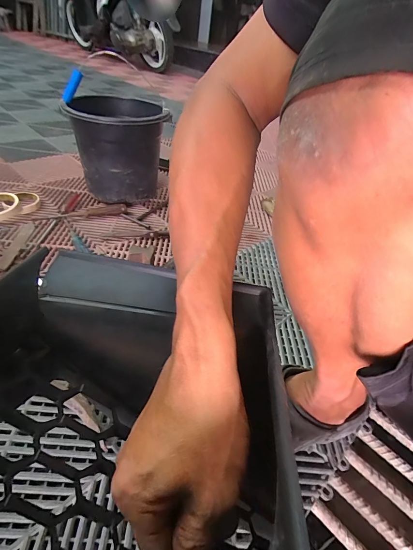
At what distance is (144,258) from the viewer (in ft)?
2.043

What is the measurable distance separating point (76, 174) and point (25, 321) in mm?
914

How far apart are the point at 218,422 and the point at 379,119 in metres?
0.162

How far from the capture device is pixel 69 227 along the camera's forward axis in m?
0.767

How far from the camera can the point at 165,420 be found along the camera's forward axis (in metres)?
0.174

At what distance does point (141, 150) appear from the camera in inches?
32.09

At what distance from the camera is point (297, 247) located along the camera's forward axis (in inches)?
7.50

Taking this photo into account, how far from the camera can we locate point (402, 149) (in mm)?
114

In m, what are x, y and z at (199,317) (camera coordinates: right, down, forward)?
(-0.005, 0.027, 0.189)

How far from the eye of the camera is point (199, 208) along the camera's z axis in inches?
8.83

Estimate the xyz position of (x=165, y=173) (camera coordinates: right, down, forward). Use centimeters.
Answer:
(-15.0, -37.1, 110.6)

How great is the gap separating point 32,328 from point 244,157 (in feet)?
0.727

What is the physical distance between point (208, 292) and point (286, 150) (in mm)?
96

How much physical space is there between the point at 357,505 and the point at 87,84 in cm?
288.0

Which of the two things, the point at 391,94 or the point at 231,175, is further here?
the point at 231,175

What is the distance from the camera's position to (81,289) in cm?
26.1

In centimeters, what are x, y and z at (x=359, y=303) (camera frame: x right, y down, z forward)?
(10.0, 1.8, 19.7)

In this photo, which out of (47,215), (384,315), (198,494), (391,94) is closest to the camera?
(391,94)

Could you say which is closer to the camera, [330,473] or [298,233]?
[298,233]

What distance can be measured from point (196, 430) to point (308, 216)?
0.129m

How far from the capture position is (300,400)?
376 millimetres

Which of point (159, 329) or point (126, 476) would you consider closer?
point (126, 476)

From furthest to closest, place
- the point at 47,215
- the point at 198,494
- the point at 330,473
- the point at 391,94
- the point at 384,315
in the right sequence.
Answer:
1. the point at 47,215
2. the point at 330,473
3. the point at 384,315
4. the point at 198,494
5. the point at 391,94
